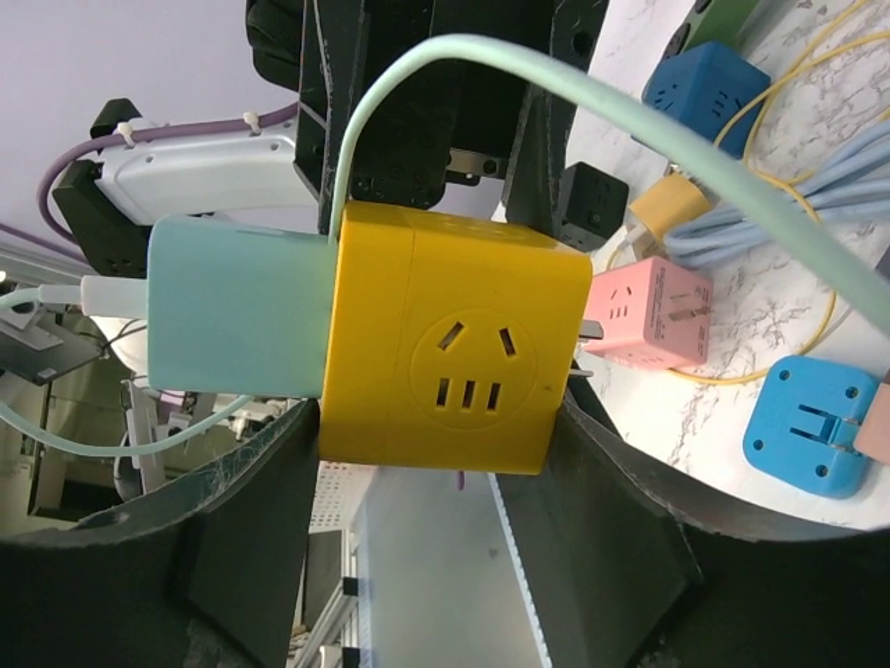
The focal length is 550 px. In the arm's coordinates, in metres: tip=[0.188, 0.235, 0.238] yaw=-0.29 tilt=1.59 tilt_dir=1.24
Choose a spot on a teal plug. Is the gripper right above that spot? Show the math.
Teal plug: pixel (239, 295)
Where the gripper would land: (435, 411)
Offset right in the image ~ 0.013 m, ignoring height (the point only appears left of the landing spot because of the viewpoint)
Offset up in the image ~ 0.006 m
Image right, in the arm's axes = (cos(yaw), sin(yaw)) = (cos(-0.29), sin(-0.29)) = (0.958, -0.286)
Image up, in the arm's axes = (-sin(yaw), cos(yaw)) = (0.286, 0.958)
Move = offset right * image right + offset up * image up = 0.013 * (0.958, -0.286) + 0.006 * (0.286, 0.958) = (0.014, 0.002) m
New position = tip + move = (0.188, 0.235) + (0.014, 0.002) = (0.202, 0.237) m
Distance to move = sqrt(0.014**2 + 0.002**2) = 0.014 m
Lined up (within 0.02 m)? 0.014 < 0.02, so yes
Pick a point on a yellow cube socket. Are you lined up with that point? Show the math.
Yellow cube socket: pixel (459, 312)
Where the gripper would land: (435, 411)
Offset right in the image ~ 0.036 m
Offset up in the image ~ 0.000 m
Image right, in the arm's axes = (cos(yaw), sin(yaw)) = (cos(-0.29), sin(-0.29)) = (0.958, -0.286)
Image up, in the arm's axes = (-sin(yaw), cos(yaw)) = (0.286, 0.958)
Move = offset right * image right + offset up * image up = 0.036 * (0.958, -0.286) + 0.000 * (0.286, 0.958) = (0.034, -0.010) m
New position = tip + move = (0.188, 0.235) + (0.034, -0.010) = (0.222, 0.225) m
Distance to move = sqrt(0.034**2 + (-0.010)**2) = 0.035 m
Lined up (within 0.02 m)? 0.035 >= 0.02, so no
